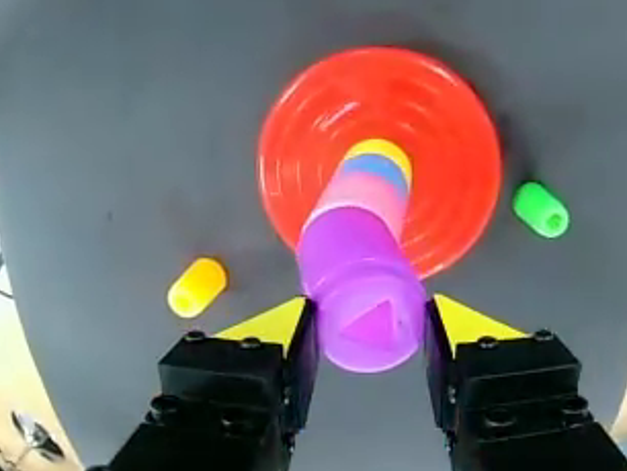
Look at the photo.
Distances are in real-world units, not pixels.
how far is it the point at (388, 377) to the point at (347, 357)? Around 0.274 metres
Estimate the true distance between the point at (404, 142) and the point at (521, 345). Around 0.209 metres
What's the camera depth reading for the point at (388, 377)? Around 0.374 metres
